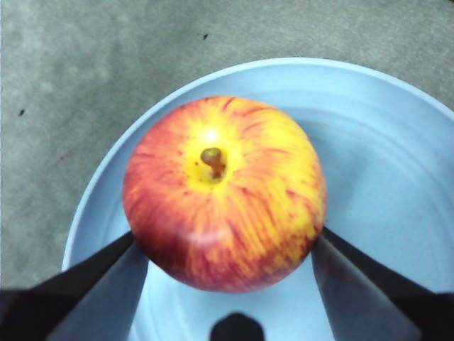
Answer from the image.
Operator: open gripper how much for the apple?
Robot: 68 millimetres.
